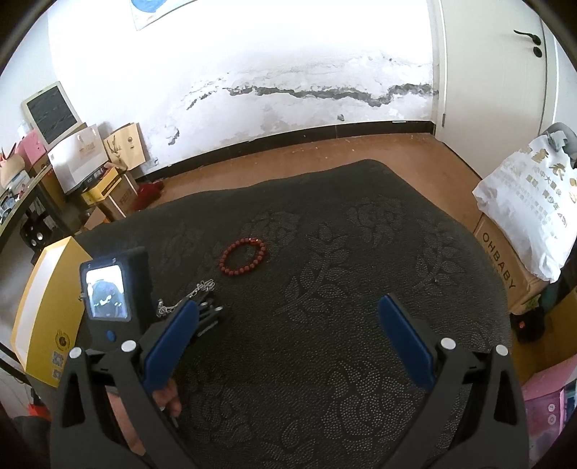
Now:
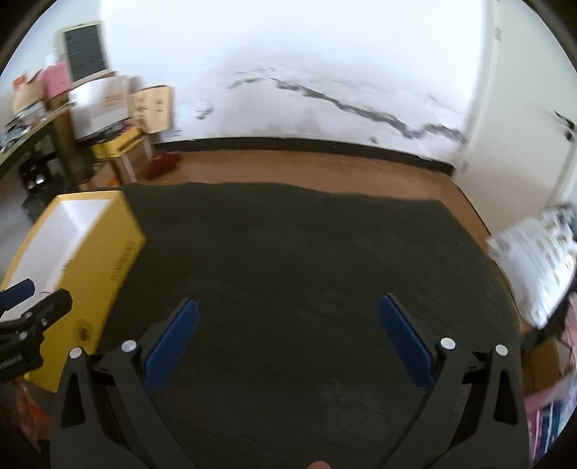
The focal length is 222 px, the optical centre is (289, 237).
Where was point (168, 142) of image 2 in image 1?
[149, 173]
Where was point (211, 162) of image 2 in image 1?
[191, 181]
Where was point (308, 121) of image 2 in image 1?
[270, 118]
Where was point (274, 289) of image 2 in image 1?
[171, 290]
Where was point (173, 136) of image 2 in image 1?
[152, 167]
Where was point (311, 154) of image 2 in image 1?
[282, 149]
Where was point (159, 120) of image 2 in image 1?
[135, 155]
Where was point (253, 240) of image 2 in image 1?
[166, 250]
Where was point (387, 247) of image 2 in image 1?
[283, 230]
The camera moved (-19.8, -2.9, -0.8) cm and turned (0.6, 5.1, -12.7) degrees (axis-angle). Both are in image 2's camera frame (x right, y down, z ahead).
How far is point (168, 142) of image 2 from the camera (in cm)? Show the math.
In image 1: (149, 173)
Lens distortion: too large to triangulate
Estimated depth ≈ 145.7 cm
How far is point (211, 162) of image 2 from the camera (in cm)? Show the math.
In image 1: (191, 181)
Lens distortion: too large to triangulate
Estimated depth ≈ 140.3 cm
